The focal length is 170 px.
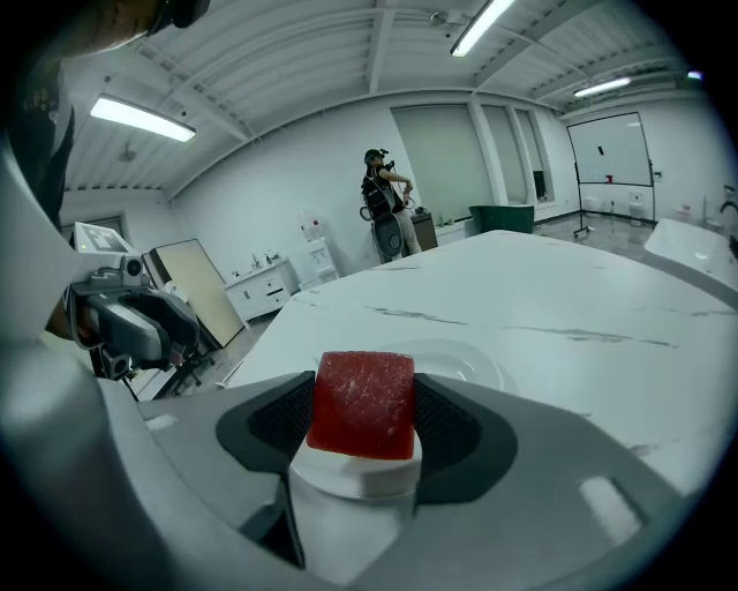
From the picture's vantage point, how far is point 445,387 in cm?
7.4

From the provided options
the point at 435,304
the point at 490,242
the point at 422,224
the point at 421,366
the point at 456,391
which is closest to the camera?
the point at 456,391

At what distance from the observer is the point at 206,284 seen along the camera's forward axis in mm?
2389

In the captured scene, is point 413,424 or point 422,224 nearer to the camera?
point 413,424

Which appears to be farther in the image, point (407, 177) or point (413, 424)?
point (407, 177)

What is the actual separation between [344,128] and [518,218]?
2.968m

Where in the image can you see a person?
[383, 204]

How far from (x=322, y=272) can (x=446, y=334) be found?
254.4 centimetres

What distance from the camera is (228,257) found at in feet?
8.662

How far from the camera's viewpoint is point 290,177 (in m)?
2.269

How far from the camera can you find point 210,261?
2.585m

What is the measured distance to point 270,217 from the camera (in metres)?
2.476

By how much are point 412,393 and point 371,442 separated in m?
0.037

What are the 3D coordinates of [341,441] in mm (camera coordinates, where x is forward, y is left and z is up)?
(80, 14, -87)

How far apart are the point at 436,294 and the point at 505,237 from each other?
352mm

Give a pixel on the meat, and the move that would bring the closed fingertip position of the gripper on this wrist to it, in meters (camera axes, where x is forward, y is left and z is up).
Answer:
[363, 402], offset (-0.019, -0.005, -0.010)

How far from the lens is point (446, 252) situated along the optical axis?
0.449 meters

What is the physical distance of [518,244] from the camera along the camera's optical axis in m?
0.339

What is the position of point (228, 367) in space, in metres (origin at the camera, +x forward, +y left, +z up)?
(1.719, 1.718, -0.972)

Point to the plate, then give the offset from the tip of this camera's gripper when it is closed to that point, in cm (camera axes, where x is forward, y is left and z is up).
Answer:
[467, 365], offset (2.4, -9.4, -1.2)
